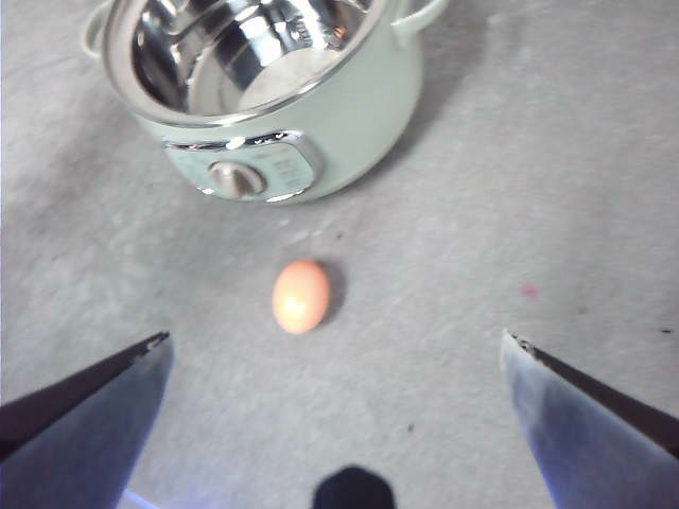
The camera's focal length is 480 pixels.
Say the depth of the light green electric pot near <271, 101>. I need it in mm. 306 millimetres
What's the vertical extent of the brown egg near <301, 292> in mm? 36 millimetres
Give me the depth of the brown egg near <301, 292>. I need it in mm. 364 millimetres
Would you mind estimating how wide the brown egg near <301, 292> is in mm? 44 millimetres
